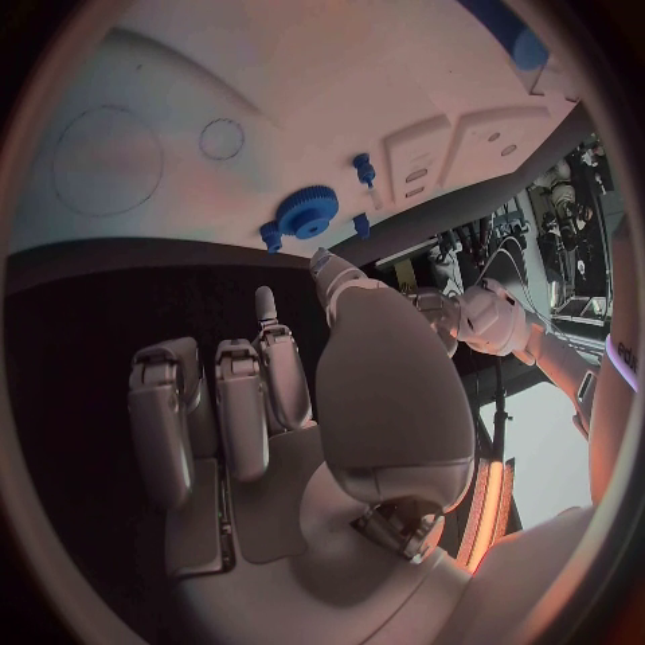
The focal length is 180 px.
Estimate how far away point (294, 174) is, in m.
0.115
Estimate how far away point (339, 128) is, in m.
0.085
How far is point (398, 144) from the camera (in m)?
0.098
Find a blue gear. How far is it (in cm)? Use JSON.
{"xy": [305, 214], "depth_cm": 14.9}
